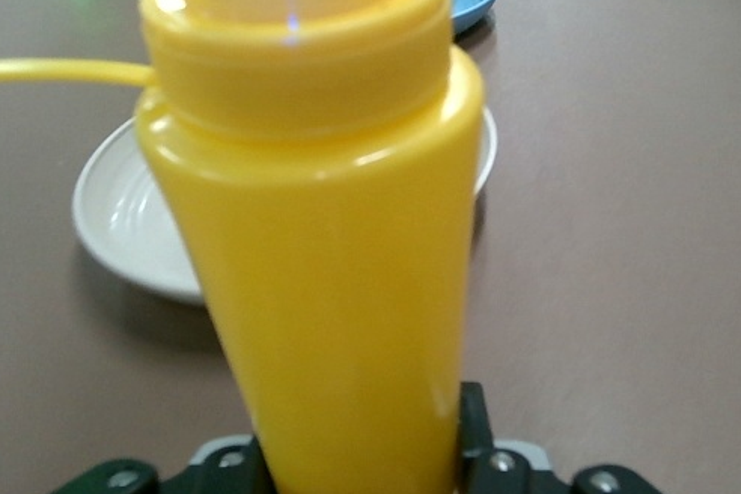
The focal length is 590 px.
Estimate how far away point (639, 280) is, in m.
0.236
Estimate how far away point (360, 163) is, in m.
0.067
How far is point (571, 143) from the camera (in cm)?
31.7
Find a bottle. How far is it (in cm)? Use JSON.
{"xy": [307, 116], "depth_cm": 6.5}
